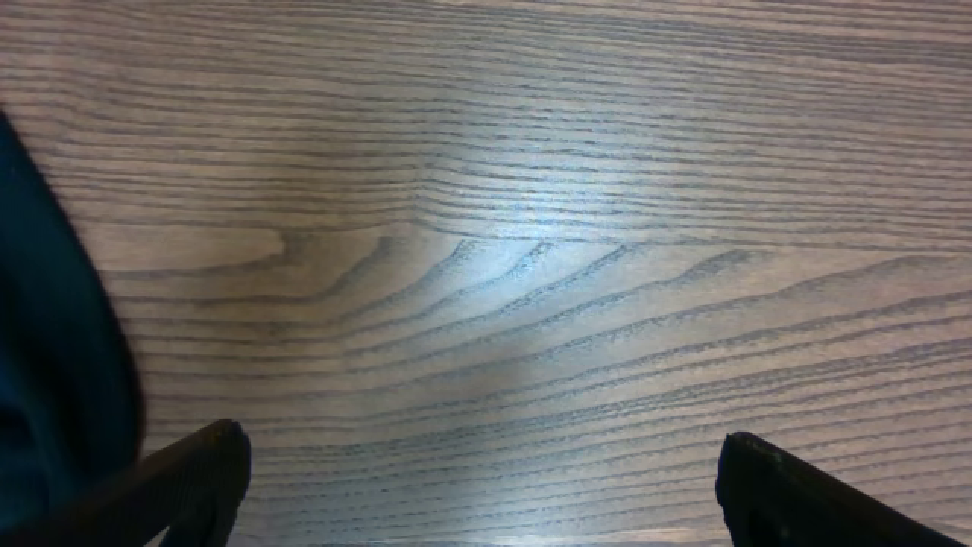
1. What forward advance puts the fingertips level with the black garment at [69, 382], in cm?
about 5.6 centimeters
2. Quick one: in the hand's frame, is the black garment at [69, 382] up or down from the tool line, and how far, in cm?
down 2.9 centimeters
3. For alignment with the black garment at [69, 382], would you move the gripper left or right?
left
